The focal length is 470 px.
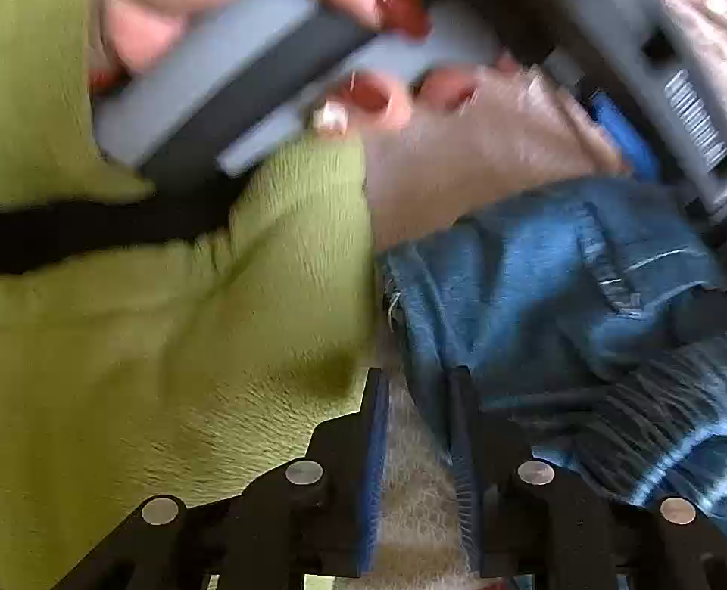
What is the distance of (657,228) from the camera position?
140 mm

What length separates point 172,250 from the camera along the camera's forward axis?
17.2cm

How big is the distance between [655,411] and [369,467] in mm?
76

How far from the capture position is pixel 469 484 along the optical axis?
0.272ft

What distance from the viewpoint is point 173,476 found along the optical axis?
12.2 cm

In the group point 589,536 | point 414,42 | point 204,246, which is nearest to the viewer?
point 589,536

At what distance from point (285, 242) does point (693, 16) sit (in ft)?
1.748

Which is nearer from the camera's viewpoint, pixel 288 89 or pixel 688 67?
pixel 688 67

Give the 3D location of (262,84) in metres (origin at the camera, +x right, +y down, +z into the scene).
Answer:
(-0.029, -0.058, 0.118)

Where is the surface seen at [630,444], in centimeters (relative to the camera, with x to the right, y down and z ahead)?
(7.1, 4.2, 10.7)

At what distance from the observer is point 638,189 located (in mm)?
159

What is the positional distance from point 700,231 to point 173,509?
187 millimetres

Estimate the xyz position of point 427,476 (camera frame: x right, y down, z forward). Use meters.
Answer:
(0.022, 0.067, 0.161)

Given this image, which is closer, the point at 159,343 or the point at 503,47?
the point at 503,47

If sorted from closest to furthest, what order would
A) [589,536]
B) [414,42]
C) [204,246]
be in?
1. [589,536]
2. [414,42]
3. [204,246]

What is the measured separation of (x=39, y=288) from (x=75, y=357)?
1.65 inches

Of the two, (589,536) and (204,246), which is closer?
(589,536)

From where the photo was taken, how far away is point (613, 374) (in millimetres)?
124

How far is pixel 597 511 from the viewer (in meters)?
0.067

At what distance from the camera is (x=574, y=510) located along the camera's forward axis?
6.8 centimetres

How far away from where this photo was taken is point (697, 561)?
0.168 ft

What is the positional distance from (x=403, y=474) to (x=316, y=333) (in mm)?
65
